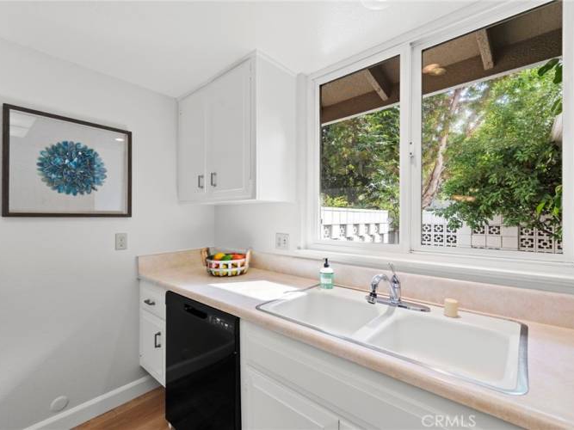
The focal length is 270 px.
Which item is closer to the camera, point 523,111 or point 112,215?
point 523,111

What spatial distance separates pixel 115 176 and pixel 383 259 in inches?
67.7

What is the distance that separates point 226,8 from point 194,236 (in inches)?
62.3

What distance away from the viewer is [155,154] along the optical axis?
6.39ft

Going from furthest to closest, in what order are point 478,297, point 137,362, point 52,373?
point 137,362 → point 52,373 → point 478,297

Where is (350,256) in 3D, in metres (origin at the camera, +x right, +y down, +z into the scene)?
(0.36, 0.24, 1.60)

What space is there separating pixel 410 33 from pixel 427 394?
1602 millimetres

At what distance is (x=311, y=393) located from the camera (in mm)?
965

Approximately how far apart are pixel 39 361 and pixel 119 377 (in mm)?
489

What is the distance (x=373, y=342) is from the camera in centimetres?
103

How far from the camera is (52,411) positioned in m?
1.46

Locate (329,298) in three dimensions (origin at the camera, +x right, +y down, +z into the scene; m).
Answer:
(0.22, 0.44, 1.46)

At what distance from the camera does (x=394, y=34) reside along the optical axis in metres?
1.46

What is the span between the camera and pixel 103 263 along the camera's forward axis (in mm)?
1677

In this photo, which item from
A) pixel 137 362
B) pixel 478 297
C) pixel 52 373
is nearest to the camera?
pixel 478 297

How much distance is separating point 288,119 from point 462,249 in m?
1.24

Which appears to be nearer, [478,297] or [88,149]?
[478,297]

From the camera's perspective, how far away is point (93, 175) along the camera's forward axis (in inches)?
63.4

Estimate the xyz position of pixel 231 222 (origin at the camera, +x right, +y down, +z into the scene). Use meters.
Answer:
(-0.46, 0.06, 2.23)

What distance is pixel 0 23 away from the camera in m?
1.22

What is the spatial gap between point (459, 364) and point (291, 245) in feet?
3.50

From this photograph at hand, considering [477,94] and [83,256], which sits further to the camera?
[83,256]

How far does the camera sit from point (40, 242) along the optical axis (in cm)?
143
